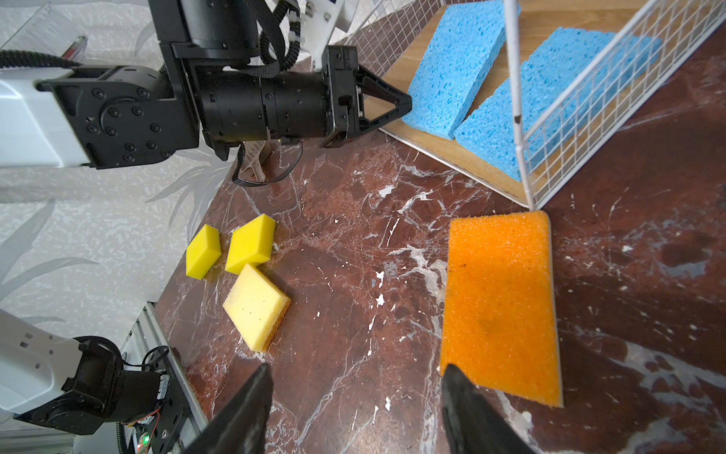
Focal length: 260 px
Which is nearer to bumping into the top border of the picture: the orange-faced pale foam sponge at <500, 322> or the blue sponge at <467, 41>?
[A] the blue sponge
[B] the orange-faced pale foam sponge
Answer: [A] the blue sponge
Scanning upward from the bottom edge of the image, which of the orange-faced pale foam sponge at <500, 322> or the blue sponge at <467, 41> do you hit first?
[A] the blue sponge
[B] the orange-faced pale foam sponge
Answer: [B] the orange-faced pale foam sponge
Shifting the gripper to the camera's right: is that moving closer to the orange-faced pale foam sponge at <500, 322>?
[A] no
[B] yes
Answer: [B] yes
